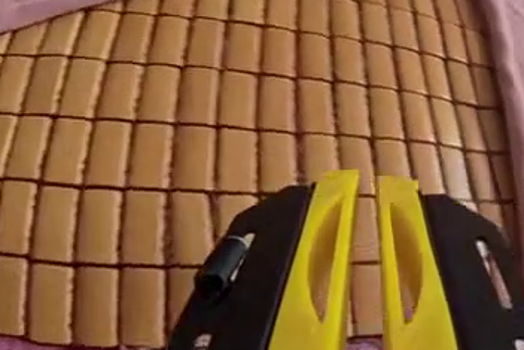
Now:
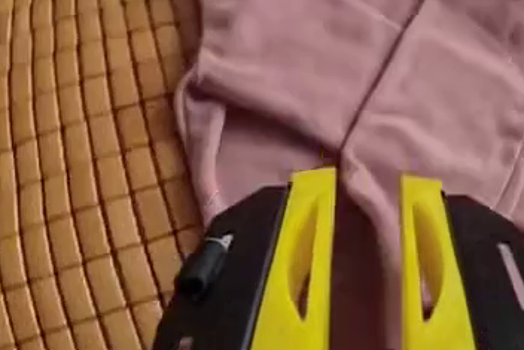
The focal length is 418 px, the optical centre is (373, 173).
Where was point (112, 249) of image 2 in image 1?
[414, 13]
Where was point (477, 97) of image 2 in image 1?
out of view
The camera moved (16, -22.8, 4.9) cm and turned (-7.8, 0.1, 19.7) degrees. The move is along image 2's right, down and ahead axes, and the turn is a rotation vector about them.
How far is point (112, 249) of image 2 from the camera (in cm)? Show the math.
In image 1: (414, 13)
Lens distortion: too large to triangulate
Depth: about 25.5 cm
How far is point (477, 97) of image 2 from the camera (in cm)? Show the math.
In image 1: out of view, so can't triangulate
Depth: about 37.3 cm
